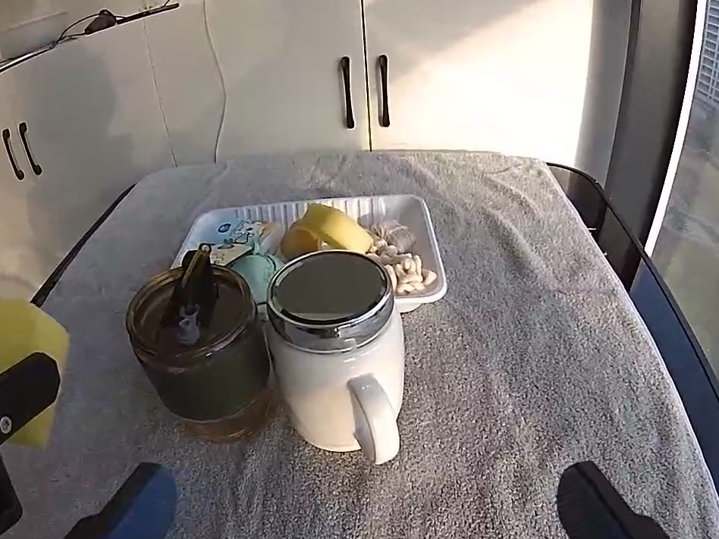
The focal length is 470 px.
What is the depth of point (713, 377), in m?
0.35
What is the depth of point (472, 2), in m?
0.58
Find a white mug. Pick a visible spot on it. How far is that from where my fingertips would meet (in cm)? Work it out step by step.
Where the fingertips would meet: pixel (367, 462), depth ~ 12.9 cm
White mug: pixel (341, 368), depth ~ 26.4 cm
Forward = object depth - fingertip depth = 26.4 - 12.9 = 13.5 cm
Right of the fingertips ~ -1.4 cm
Down from the fingertips ~ -1.7 cm
Total distance = sqrt(forward**2 + right**2 + down**2) = sqrt(13.5**2 + (-1.4)**2 + (-1.7)**2) = 13.7 cm
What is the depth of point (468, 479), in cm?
30.1
